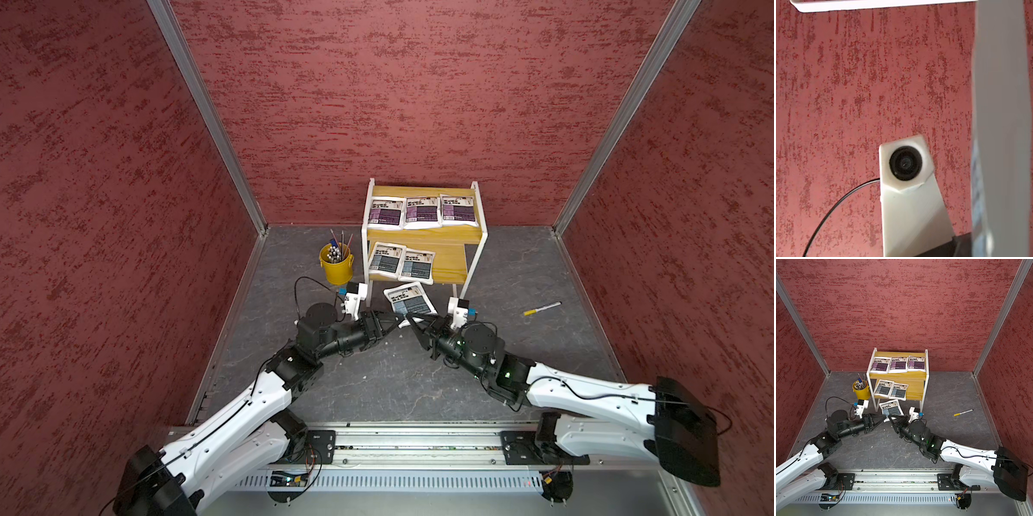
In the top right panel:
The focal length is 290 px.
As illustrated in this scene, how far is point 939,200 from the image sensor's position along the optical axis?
0.21 m

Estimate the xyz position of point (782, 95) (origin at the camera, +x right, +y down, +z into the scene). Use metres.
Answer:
(-0.274, -0.080, 0.784)

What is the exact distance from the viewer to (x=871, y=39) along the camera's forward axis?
76.4 centimetres

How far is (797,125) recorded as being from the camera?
0.77 metres

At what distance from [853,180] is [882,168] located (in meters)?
0.53

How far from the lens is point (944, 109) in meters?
0.70

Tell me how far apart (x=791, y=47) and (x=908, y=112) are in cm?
33.3

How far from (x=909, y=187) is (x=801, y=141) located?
596 mm

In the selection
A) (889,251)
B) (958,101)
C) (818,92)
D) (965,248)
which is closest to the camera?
(965,248)

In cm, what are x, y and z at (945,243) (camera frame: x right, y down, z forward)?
(2.9, 7.0, 20.0)

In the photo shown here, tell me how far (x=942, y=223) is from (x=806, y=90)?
635 mm

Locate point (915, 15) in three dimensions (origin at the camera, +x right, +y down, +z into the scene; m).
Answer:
(0.032, -0.276, 0.751)

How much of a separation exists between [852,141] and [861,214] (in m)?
0.15

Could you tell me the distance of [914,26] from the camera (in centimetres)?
74.7

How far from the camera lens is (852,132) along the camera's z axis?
0.74m

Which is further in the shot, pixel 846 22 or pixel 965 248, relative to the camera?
pixel 846 22

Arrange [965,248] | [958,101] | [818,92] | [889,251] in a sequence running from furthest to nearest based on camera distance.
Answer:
[818,92], [958,101], [889,251], [965,248]

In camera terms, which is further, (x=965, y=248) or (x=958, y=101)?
(x=958, y=101)

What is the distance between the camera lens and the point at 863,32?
0.77 metres

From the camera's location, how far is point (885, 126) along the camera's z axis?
72.5 cm

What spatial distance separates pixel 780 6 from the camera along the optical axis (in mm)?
822

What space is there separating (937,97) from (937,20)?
0.637 feet
